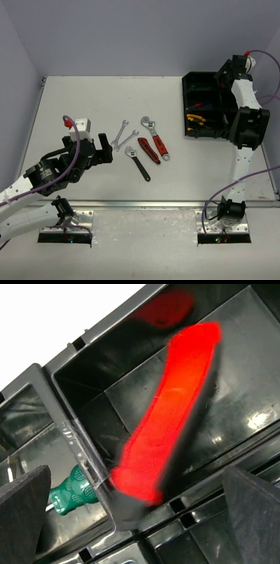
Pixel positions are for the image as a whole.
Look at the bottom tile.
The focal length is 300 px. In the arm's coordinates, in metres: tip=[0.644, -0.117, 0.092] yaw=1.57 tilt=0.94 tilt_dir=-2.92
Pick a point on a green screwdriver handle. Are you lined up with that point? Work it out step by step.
Green screwdriver handle: at (72, 492)
Where the gripper would land if lowered straight down: (146, 470)
Error right in the picture ≈ -0.072 m
Error up in the picture ≈ -0.021 m
Picture right, in the arm's axes = (cos(yaw), sin(yaw)) = (cos(1.57), sin(1.57)) = (0.001, 1.000)
Picture up, in the arm's axes = (-sin(yaw), cos(yaw)) = (-1.000, 0.001)
Move = error right × picture right + error up × picture up = -0.072 × (0.001, 1.000) + (-0.021) × (-1.000, 0.001) = (0.021, -0.072) m
New position = tip + move = (0.644, -0.117) + (0.021, -0.072) = (0.665, -0.189) m
Distance to move = √(0.021² + (-0.072)²) = 0.075 m
Lined up (within 0.02 m)? 0.075 ≥ 0.02, so no
